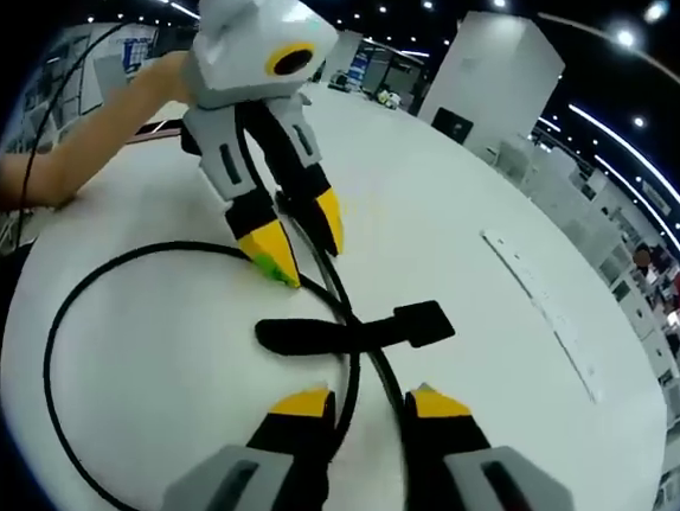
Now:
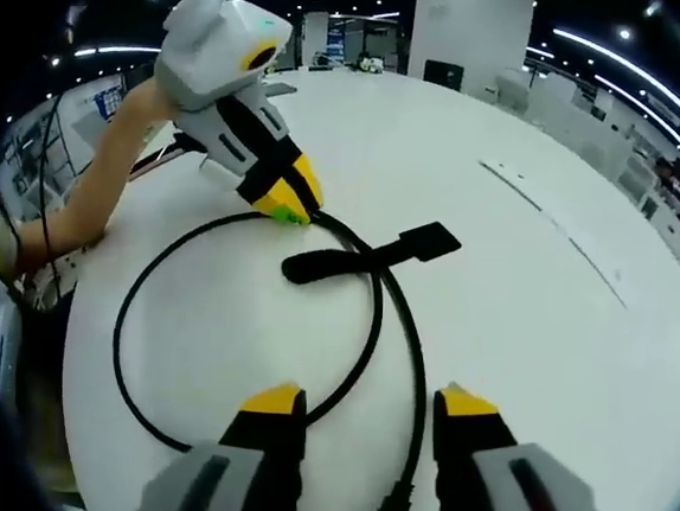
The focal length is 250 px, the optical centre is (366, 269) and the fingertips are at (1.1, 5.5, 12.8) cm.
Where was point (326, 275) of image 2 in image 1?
[308, 351]
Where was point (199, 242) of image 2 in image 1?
[172, 259]
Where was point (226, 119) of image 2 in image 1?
[241, 128]
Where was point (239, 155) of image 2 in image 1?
[235, 175]
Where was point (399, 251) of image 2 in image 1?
[392, 331]
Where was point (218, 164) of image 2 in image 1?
[206, 177]
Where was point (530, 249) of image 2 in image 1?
[518, 341]
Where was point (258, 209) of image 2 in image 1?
[243, 248]
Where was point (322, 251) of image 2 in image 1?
[306, 321]
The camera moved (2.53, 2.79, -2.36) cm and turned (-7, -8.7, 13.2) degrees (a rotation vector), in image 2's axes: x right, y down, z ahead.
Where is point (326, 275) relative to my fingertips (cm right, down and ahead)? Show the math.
In image 1: (308, 351)
Lens distortion: small
Corrected for the turn = (308, 351) rotated by (7, 8.7, -13.2) degrees = (364, 324)
Disparity in y = 324 - 275 = 49 px
Pixels from centre = 324 - 269 = 55 px
Depth = (focal length * move down - pixels from centre * move ahead) / disparity = (250 * 2.79 - 55 * (-2.36)) / 49 = (697.5 - (-129.8)) / 49 = 827.3 / 49 = 16.9 cm
Right of the camera = (x - centre x) * depth / focal length = (326 - 366) * 16.9 / 250 = -2.7 cm
Down from the camera = (y - centre y) * depth / focal length = (275 - 269) * 16.9 / 250 = 0.4 cm
Offset = (right, down, depth) - fingertips = (-2.7, 0.4, 16.9) - (1.1, 5.5, 12.8) = (-3.8, -5.1, 4.1) cm
If I closed now, would that point be between the fingertips? no
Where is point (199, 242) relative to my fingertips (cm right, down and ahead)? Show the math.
In image 1: (172, 259)
Lens distortion: too large to triangulate
Depth ≈ 18.9 cm
Right of the camera ≈ -15.1 cm
Down from the camera ≈ -2.4 cm
Offset = (right, down, depth) - fingertips = (-15.1, -2.4, 18.9) - (1.1, 5.5, 12.8) = (-16.2, -7.9, 6.1) cm
If I closed now, would that point be between the fingertips? no
